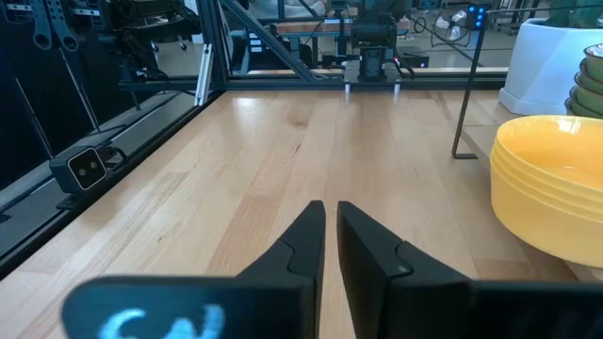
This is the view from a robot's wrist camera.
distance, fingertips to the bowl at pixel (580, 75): 13.5 in.
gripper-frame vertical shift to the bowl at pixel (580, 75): Up: 1.4 in.
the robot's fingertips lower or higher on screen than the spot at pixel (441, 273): Higher.
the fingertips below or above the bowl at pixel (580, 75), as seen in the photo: Below.
